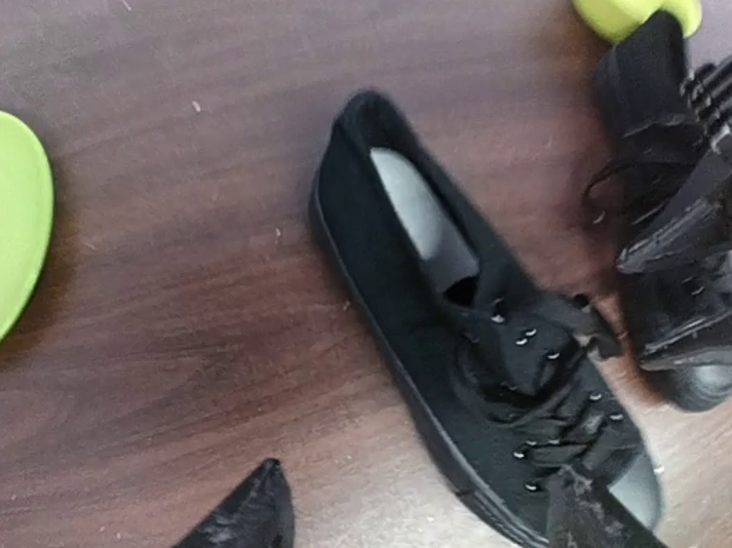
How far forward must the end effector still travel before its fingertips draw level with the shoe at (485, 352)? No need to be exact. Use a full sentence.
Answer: The shoe at (485, 352) lies ahead of the gripper tips, along the gripper axis, by 82 millimeters.
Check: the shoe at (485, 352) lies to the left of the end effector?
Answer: No.
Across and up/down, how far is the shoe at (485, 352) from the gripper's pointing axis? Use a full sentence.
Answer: The in-plane displacement from the gripper axis to the shoe at (485, 352) amounts to 25 millimeters right and 25 millimeters down.
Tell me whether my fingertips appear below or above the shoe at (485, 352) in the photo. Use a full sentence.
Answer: In the photo, the fingertips are below the shoe at (485, 352).
